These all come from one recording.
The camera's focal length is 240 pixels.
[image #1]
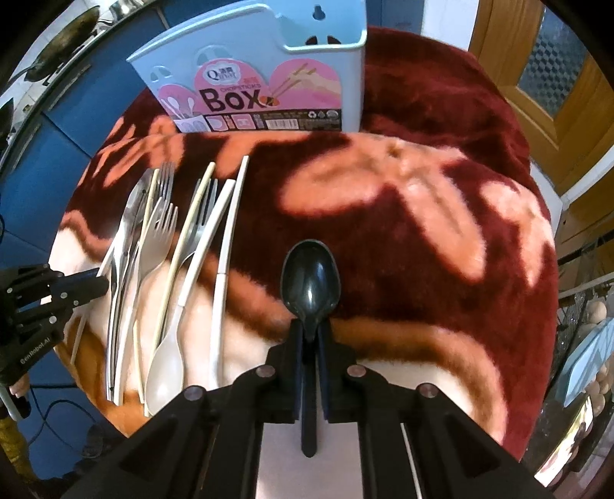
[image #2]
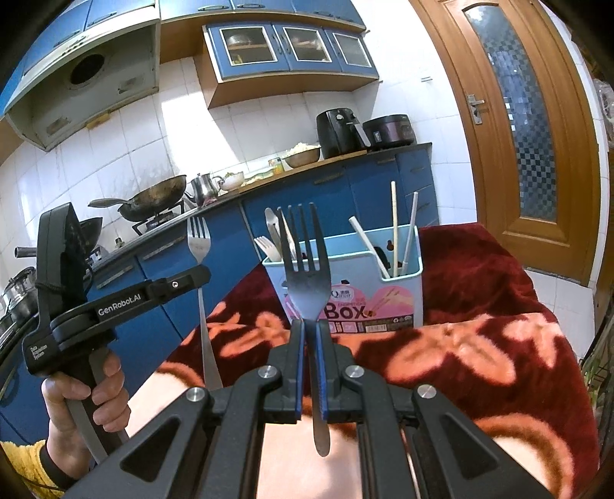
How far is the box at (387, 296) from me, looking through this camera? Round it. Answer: 0.25 m
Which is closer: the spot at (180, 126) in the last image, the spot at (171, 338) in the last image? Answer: the spot at (171, 338) in the last image
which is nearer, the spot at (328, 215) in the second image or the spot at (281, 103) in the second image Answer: the spot at (328, 215) in the second image
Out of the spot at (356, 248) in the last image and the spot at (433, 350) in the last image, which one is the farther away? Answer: the spot at (356, 248) in the last image
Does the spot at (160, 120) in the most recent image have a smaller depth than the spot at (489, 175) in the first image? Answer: no
